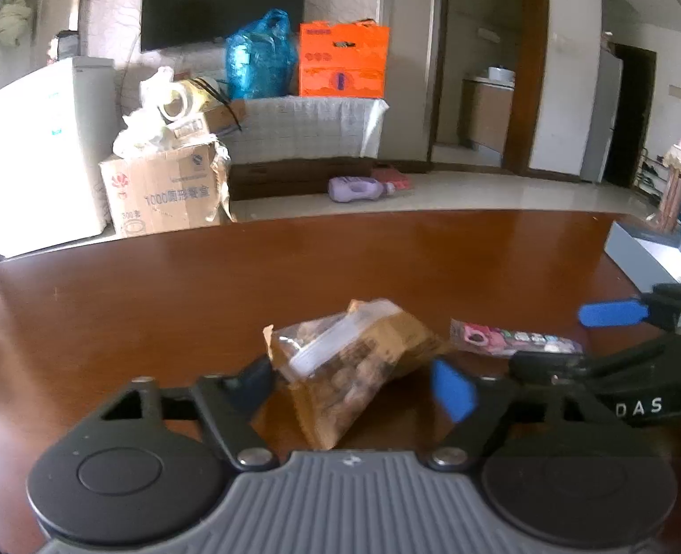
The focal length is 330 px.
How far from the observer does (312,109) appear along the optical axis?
1.378m

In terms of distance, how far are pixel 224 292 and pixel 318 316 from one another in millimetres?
73

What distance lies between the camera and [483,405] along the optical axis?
7.9 cm

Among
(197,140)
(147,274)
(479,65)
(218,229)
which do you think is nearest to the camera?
(147,274)

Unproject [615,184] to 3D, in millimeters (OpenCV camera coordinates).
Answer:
(3491, -1199, 2964)

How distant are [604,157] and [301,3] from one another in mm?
3232

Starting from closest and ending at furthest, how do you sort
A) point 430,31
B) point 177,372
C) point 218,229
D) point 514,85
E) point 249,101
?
point 177,372 < point 218,229 < point 249,101 < point 430,31 < point 514,85

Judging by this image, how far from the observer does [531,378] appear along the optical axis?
0.495ft

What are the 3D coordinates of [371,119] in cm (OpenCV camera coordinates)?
(14.6, -75.6, 144.8)

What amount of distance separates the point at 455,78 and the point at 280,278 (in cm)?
364.0

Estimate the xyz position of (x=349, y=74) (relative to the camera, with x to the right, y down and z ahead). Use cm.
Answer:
(3.6, -95.1, 133.5)

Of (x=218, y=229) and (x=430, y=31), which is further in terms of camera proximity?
(x=430, y=31)

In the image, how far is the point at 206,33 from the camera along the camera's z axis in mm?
1296

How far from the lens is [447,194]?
5.789ft

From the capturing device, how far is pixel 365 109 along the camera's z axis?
56.11 inches

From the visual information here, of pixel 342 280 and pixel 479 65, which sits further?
pixel 479 65

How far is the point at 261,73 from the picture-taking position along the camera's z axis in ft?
4.219

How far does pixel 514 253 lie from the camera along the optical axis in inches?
11.32

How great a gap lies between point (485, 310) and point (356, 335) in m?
0.122

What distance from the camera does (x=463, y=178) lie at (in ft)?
6.764

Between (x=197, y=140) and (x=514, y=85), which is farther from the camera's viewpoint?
(x=514, y=85)

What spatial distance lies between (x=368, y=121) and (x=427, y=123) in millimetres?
687

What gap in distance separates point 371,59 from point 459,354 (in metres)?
1.529
